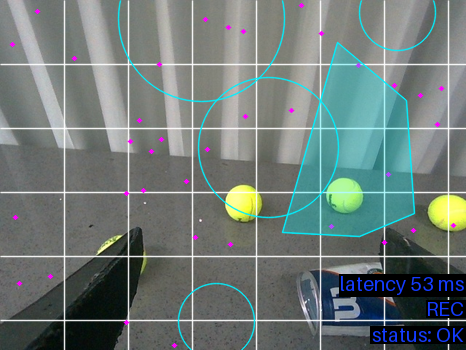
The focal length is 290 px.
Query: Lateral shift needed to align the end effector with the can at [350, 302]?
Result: Right: 13.0 cm
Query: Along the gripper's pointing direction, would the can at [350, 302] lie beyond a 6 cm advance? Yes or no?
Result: Yes
